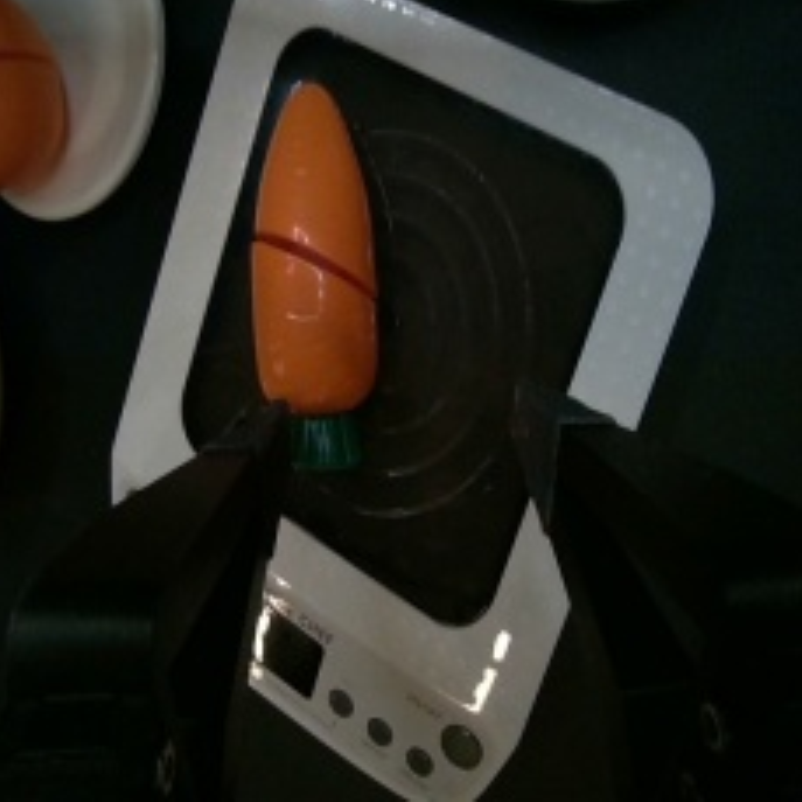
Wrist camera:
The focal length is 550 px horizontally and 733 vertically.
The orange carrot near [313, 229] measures 37 mm across.
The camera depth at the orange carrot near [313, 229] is 164 mm.
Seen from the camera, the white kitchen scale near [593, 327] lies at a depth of 160 mm.
